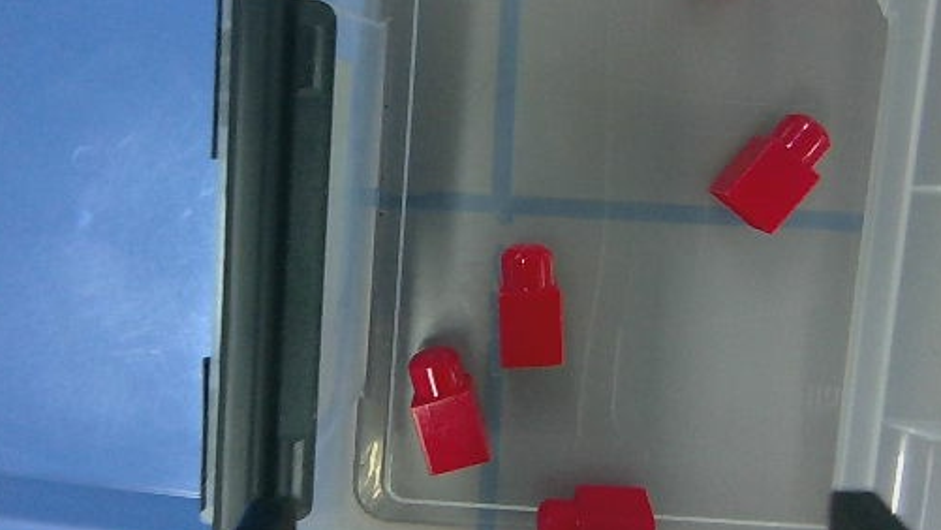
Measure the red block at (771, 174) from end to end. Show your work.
True span ~ 5.8 cm
Endpoints: (738, 214), (816, 122)
Apparent span = sqrt((816 - 738)**2 + (214 - 122)**2) = 121 px
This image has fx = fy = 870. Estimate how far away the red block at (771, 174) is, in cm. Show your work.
Distance from the camera = focal length * true span / apparent span = 870 * 5.8 / 121 = 41.7 cm
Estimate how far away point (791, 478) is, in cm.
46.2
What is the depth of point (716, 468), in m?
0.46
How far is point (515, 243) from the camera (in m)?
0.45
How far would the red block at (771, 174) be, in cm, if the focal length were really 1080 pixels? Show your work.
Distance from the camera = focal length * true span / apparent span = 1080 * 5.8 / 121 = 51.8 cm
